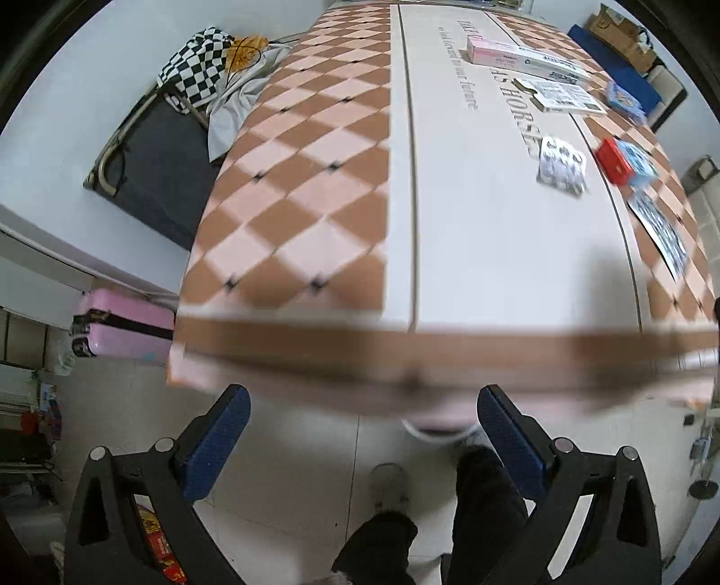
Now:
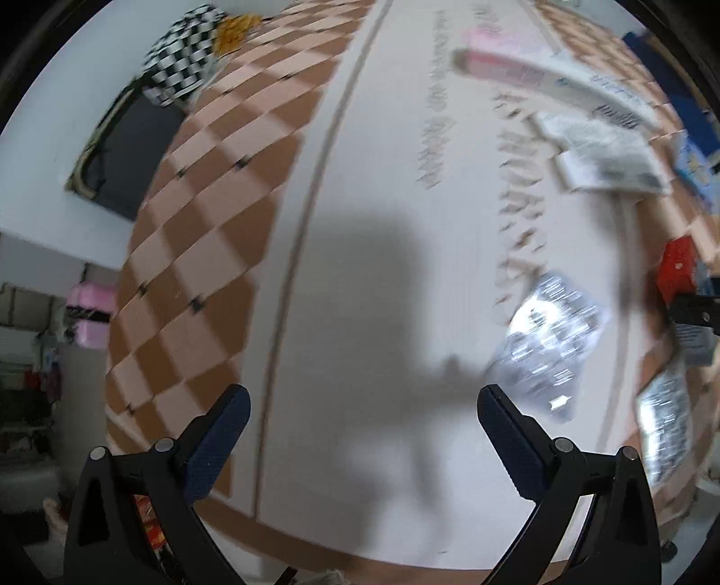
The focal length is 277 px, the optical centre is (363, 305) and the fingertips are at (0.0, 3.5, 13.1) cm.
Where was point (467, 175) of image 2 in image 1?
[490, 105]
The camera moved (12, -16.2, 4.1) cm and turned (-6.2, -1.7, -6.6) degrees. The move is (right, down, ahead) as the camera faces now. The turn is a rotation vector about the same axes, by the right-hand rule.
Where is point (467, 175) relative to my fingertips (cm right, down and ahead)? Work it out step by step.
Match in image 1: (490, 105)
Lens distortion: too large to triangulate
Estimated depth ≈ 18.1 cm
Right of the camera ≈ 7.8 cm
Down from the camera ≈ -9.8 cm
From the fingertips = (right, down, depth) - fingertips = (7.8, -9.8, 18.1) - (0.0, 3.5, 13.1) = (7.8, -13.3, 5.0) cm
Between the fingers? no
